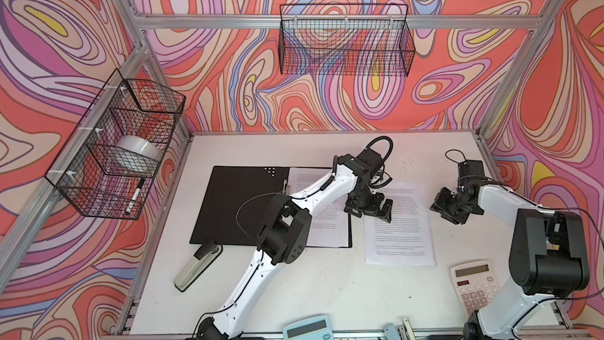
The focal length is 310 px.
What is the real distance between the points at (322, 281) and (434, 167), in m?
0.580
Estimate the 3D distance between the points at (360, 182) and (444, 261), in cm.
37.9
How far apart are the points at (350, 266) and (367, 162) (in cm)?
30.9
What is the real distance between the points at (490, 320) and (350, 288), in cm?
34.4
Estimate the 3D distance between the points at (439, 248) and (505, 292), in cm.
32.6
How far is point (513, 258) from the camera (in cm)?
53.4
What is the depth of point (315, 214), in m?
0.629
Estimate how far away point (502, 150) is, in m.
1.156
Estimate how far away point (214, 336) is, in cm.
65.0
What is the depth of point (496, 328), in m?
0.617
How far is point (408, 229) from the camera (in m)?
0.969
